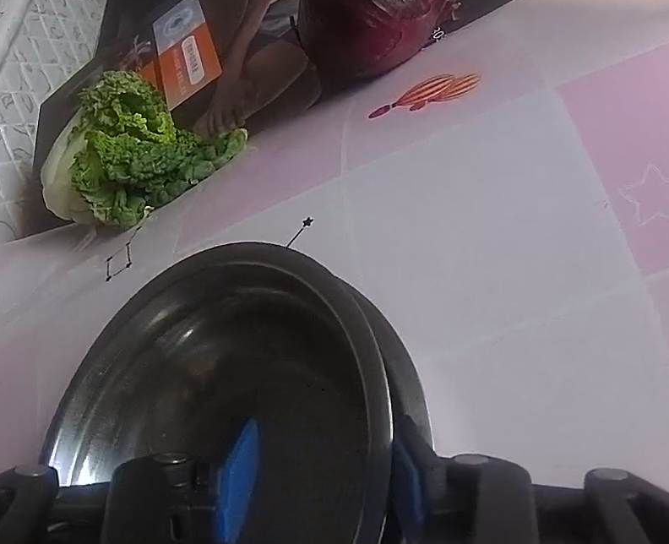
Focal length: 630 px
[request] what's the real distance the bowl at x=208, y=376 to the spot at x=197, y=40
A rough figure will do. Spell it out.
[reply] forty-two centimetres
[request] If you measured from the camera, how much farther would the spot at x=142, y=165 be than the spot at x=560, y=332? A rough figure will do. Spell it out.
[reply] eighteen centimetres
[request] Please tell me the depth of the bowl at x=208, y=376 as seen from the camera. A rough figure will do. Spell it out.
[reply] twenty-two centimetres
[request] how far is the spot at x=250, y=57 from the spot at x=155, y=33 in real life
A rough figure will do. Spell it out.
[reply] eighteen centimetres
[request] Ranking the spot at x=662, y=519 and the spot at x=276, y=165 by distance from the camera, which comes out farther?
[reply] the spot at x=276, y=165
